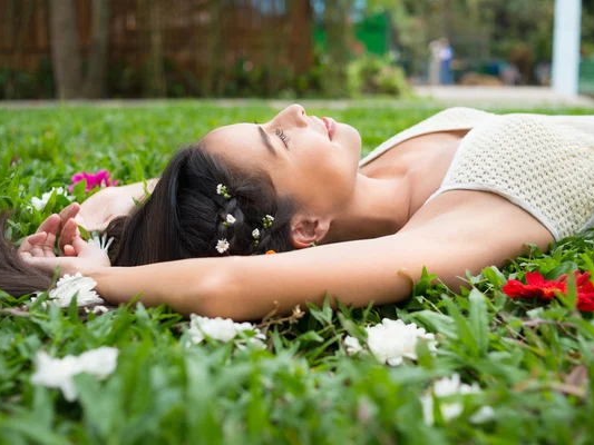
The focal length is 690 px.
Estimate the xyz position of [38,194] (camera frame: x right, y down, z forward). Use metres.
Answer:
(-0.90, -0.10, 2.40)

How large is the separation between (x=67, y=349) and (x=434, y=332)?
71cm

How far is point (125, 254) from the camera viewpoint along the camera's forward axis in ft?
5.96

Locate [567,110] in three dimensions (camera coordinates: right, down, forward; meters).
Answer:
(2.42, -1.00, 6.20)

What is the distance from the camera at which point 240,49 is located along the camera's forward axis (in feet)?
39.1

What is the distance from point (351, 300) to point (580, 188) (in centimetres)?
82

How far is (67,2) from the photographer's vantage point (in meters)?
10.7

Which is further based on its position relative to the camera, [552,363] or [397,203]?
[397,203]

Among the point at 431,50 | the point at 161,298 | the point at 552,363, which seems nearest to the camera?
the point at 552,363

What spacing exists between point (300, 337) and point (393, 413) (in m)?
0.44

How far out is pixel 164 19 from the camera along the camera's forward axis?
11671 millimetres

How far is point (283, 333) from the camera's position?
4.72ft

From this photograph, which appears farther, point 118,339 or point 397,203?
point 397,203

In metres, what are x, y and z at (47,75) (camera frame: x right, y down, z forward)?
(-4.25, -2.51, 11.73)

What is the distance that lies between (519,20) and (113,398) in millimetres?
37981

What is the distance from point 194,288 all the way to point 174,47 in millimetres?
11097

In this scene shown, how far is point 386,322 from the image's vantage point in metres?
1.41

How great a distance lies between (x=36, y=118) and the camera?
19.3 ft

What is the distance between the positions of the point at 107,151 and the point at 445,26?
35.8 m

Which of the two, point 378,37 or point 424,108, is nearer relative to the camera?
point 424,108

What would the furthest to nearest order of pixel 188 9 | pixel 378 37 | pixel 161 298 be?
pixel 378 37 → pixel 188 9 → pixel 161 298

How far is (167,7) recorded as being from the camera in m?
11.6

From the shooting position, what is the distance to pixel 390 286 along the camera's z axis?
5.03ft
